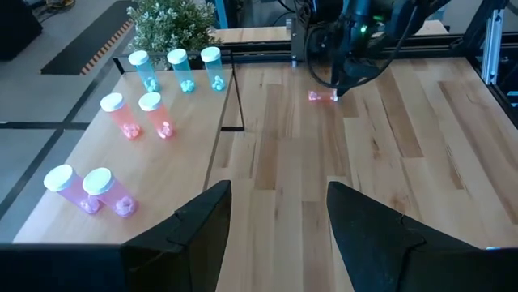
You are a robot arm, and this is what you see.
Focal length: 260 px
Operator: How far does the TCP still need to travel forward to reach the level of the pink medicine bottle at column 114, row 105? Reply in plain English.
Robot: About 8 inches, forward only.
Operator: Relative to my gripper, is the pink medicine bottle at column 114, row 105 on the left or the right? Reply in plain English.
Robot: I'd say left.
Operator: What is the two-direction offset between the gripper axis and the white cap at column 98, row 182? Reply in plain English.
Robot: Move 6 inches left and 2 inches down.
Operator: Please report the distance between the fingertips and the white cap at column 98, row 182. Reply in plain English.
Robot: Approximately 8 inches.
